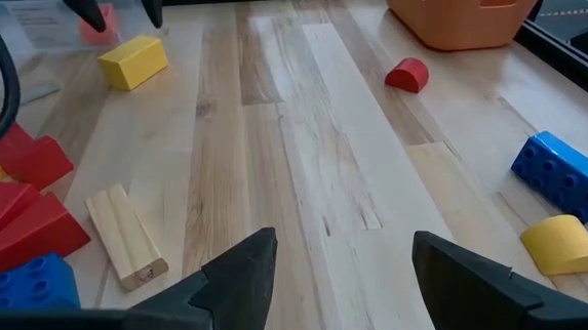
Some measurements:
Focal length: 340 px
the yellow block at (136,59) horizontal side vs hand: left
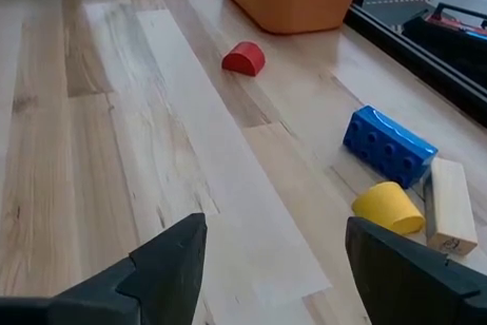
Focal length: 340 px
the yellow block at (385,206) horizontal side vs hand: right
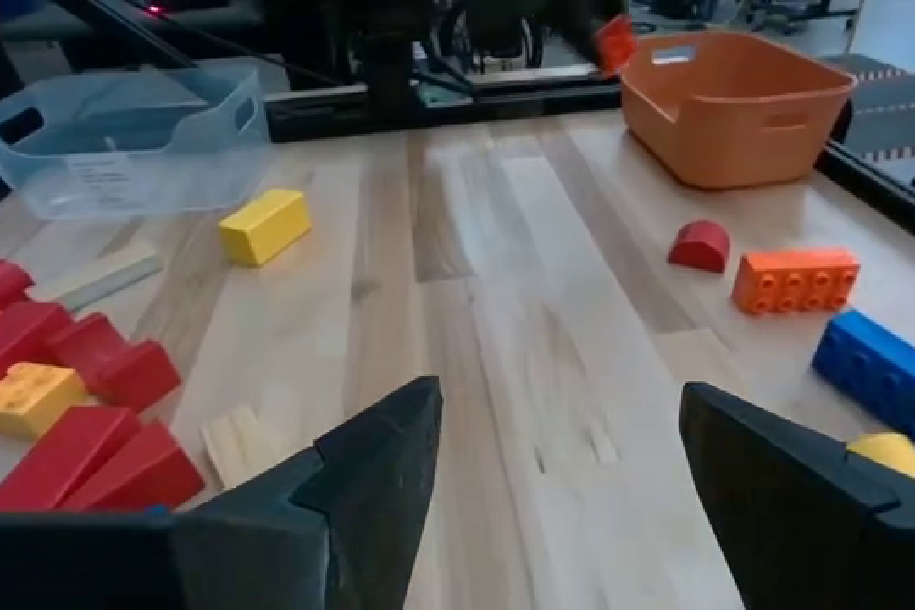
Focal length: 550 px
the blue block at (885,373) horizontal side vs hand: right
